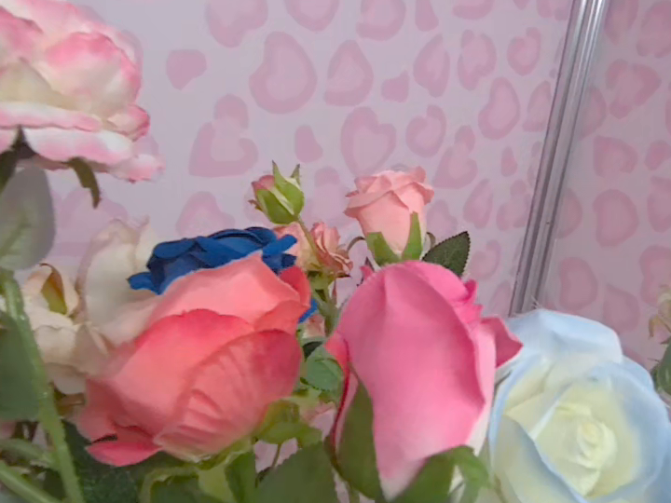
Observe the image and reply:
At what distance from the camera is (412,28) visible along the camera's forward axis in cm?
70.4

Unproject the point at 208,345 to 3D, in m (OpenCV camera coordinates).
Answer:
(-0.036, 0.026, 0.192)

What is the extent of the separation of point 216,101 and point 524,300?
51.4 cm

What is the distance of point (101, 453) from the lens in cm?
18.8

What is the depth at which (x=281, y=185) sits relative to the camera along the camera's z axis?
39.5 centimetres

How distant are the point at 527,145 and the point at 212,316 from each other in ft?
2.379

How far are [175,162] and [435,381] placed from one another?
0.508 m

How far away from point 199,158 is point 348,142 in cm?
16.3

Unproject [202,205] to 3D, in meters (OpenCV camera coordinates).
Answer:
(-0.125, -0.041, 0.642)

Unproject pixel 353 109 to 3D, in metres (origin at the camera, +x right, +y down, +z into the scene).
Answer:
(0.024, -0.144, 0.696)

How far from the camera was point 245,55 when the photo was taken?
0.627 m

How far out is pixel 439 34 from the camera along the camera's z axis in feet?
2.368

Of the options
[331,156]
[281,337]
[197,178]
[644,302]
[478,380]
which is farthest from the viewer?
[644,302]

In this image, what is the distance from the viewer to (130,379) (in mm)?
183

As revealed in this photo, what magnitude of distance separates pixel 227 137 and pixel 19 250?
0.479 metres

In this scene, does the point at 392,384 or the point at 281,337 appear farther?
the point at 281,337

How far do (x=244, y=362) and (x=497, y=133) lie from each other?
677 mm

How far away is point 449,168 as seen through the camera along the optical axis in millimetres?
780

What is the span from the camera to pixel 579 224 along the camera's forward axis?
2.759 feet

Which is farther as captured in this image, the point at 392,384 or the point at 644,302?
the point at 644,302

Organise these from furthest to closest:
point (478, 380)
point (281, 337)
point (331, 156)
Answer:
point (331, 156), point (281, 337), point (478, 380)

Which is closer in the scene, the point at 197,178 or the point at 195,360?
the point at 195,360

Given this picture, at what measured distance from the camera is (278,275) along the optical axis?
0.744 feet
